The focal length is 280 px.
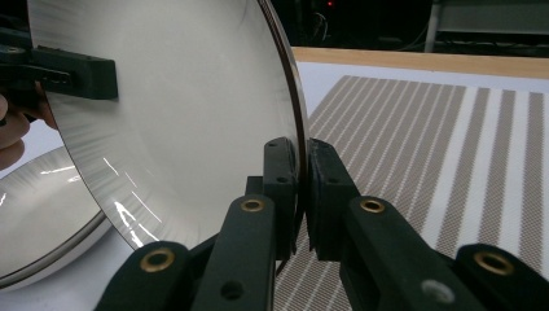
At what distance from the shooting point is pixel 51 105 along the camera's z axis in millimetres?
169

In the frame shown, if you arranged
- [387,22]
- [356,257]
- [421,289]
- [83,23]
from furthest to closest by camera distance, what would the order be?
[387,22]
[83,23]
[356,257]
[421,289]

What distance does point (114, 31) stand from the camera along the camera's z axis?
15.6 centimetres

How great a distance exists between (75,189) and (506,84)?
0.501 m

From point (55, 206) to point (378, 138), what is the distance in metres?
0.359

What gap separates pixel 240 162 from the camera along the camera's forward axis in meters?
0.140

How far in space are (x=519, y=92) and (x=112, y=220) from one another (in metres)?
0.396

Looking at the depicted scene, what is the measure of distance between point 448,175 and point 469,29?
1.478 metres

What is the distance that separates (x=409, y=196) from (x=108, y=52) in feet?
0.782

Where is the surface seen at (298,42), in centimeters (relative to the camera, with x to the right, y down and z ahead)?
(14.8, -68.4, 170.1)

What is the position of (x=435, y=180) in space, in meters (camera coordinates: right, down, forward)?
(0.136, 0.022, 0.236)

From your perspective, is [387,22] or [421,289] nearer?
[421,289]

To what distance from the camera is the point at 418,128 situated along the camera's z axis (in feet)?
0.940

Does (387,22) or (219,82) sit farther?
(387,22)

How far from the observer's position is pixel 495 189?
0.218m

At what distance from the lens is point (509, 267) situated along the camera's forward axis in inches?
2.11

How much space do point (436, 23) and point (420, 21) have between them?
19.2 cm

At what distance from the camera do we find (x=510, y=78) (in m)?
0.317

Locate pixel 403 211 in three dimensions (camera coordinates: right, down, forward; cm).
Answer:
(10.2, 4.5, 22.1)

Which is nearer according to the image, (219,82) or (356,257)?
(356,257)

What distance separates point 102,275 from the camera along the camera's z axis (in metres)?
0.238

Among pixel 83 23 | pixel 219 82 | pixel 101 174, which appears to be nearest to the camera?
pixel 219 82

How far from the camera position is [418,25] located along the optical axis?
1568 mm
